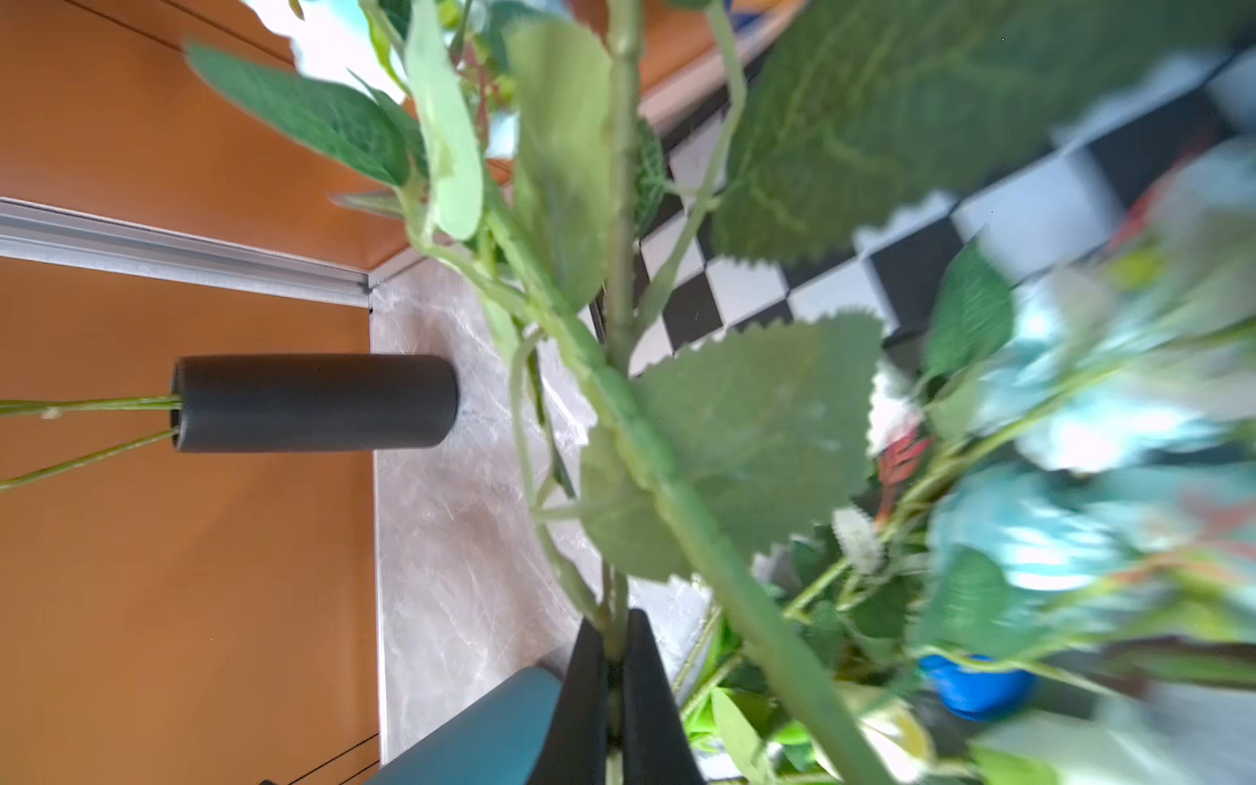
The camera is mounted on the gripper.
1. Check whether the width of the black vase is under 5 inches. True or false?
true
2. Quick one: depth of the black vase? Answer in inches. Leave out the unit.
13.6
